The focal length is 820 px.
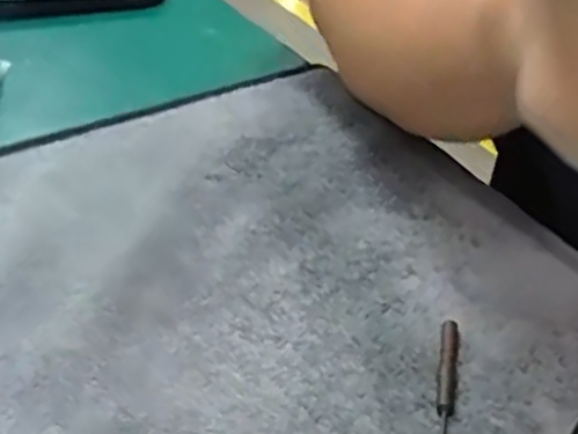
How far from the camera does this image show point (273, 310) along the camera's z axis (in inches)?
10.82

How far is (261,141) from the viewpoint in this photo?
1.154ft

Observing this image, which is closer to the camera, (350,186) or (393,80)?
(393,80)

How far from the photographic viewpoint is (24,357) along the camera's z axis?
254 mm

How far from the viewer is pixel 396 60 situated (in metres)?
0.283

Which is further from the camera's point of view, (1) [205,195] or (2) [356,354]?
(1) [205,195]

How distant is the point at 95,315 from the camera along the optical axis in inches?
10.49

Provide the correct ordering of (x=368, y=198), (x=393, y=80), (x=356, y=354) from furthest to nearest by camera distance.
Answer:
(x=368, y=198) > (x=393, y=80) > (x=356, y=354)

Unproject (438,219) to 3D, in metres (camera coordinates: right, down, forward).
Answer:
(0.057, 0.001, 0.312)

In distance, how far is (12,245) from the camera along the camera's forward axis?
0.979 feet

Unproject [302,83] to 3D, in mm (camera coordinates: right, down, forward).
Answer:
(7, -63, 386)

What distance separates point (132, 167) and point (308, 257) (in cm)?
9.0

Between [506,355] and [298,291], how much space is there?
0.071 meters

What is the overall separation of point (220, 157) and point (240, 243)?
5.7 centimetres

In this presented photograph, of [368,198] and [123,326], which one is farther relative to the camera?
[368,198]

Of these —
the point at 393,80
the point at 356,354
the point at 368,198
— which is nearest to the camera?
the point at 356,354

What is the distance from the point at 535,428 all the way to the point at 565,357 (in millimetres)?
30

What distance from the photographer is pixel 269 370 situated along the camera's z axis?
10.05 inches

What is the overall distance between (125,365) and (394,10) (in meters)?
0.147

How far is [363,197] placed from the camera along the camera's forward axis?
1.057 feet

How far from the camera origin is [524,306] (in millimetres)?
276

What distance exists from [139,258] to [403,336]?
9.7 centimetres

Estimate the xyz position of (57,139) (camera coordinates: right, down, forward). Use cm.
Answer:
(-10.1, -3.4, 35.1)
